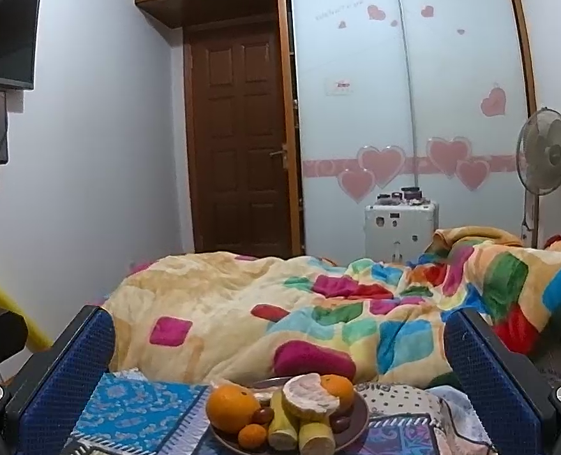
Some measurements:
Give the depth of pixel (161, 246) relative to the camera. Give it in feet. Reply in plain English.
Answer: From where the picture was taken, pixel (161, 246) is about 9.1 feet away.
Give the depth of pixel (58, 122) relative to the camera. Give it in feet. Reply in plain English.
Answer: From where the picture was taken, pixel (58, 122) is about 5.4 feet away.
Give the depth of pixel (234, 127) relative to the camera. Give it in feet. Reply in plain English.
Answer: From where the picture was taken, pixel (234, 127) is about 9.6 feet away.
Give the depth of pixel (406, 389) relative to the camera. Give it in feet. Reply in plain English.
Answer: From where the picture was taken, pixel (406, 389) is about 1.7 feet away.
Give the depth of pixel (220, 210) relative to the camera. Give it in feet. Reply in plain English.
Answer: From where the picture was taken, pixel (220, 210) is about 10.0 feet away.
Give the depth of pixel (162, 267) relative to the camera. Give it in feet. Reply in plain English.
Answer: From where the picture was taken, pixel (162, 267) is about 3.5 feet away.
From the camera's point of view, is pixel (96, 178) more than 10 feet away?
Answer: no
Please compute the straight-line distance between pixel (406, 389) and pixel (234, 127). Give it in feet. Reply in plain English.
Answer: In the real scene, pixel (406, 389) and pixel (234, 127) are separated by 8.8 feet, point to point.
